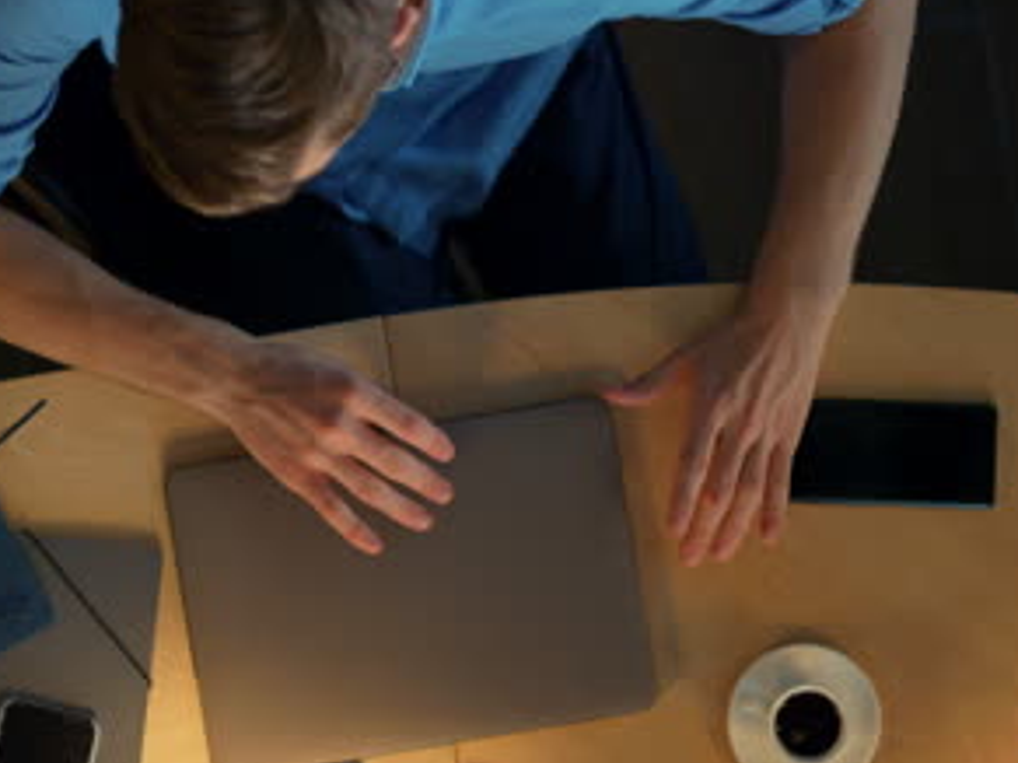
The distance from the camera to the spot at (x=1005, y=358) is 1.70 meters.
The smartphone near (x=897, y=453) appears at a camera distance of 1.69 meters.
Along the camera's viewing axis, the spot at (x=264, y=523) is 1.67 meters out.
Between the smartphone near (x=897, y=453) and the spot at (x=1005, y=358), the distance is 0.11 meters.
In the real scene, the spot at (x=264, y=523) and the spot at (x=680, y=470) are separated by 0.32 meters, point to point.
